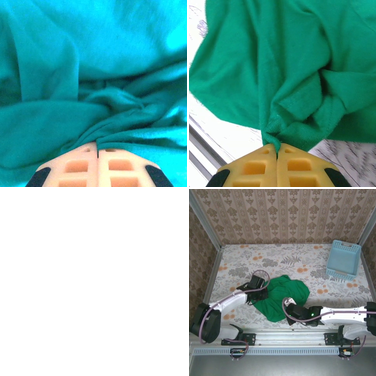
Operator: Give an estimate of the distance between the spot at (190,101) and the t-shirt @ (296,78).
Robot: 15.4 cm
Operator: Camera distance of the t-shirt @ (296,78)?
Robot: 13.0 cm
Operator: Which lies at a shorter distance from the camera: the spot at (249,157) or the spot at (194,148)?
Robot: the spot at (249,157)
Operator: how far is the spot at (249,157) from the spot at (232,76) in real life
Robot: 10.6 cm
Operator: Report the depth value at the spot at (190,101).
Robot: 19.8 cm
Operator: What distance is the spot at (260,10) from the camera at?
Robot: 15.9 cm
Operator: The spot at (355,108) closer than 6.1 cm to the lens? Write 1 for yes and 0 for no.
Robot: 0
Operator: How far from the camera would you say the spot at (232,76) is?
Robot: 15.8 cm
